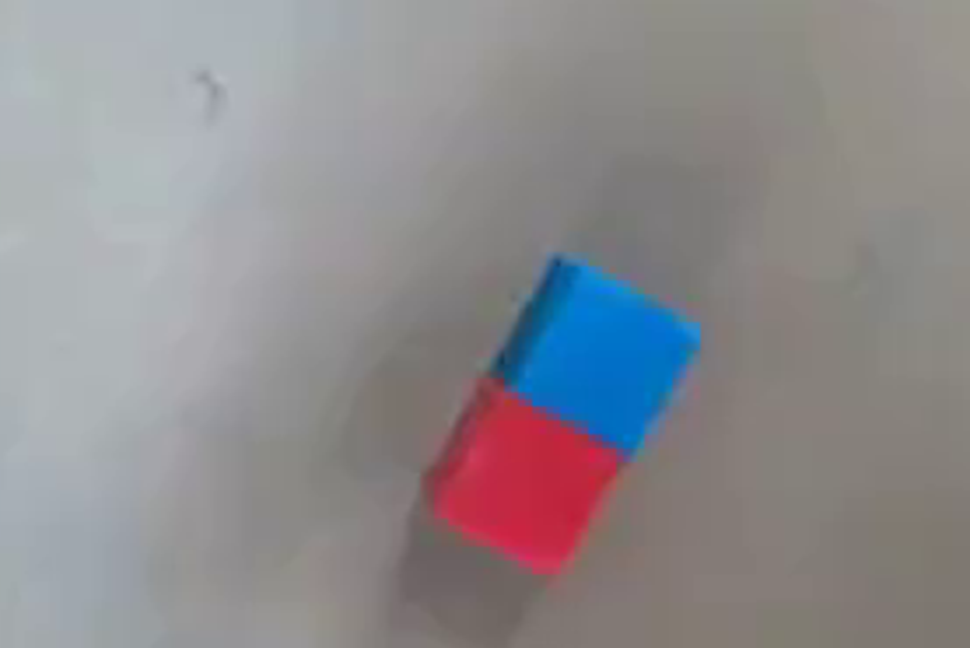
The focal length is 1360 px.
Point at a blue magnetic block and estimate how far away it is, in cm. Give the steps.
Pixel: (597, 352)
Edge pixels: (524, 315), (669, 393)
Span in pixels = √((669 − 524)² + (393 − 315)²) = 165 px
Physical span ≈ 3.9 cm
Distance = focal length × physical span ÷ span in pixels = 1360 × 3.9 ÷ 165 = 32.1 cm
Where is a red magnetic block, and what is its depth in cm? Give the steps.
Pixel: (520, 481)
Edge pixels: (451, 440), (590, 521)
Span in pixels = √((590 − 451)² + (521 − 440)²) = 161 px
Physical span ≈ 3.8 cm
Distance = focal length × physical span ÷ span in pixels = 1360 × 3.8 ÷ 161 = 32.1 cm
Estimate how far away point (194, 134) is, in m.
0.332
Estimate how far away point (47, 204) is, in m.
0.330
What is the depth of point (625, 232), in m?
0.350
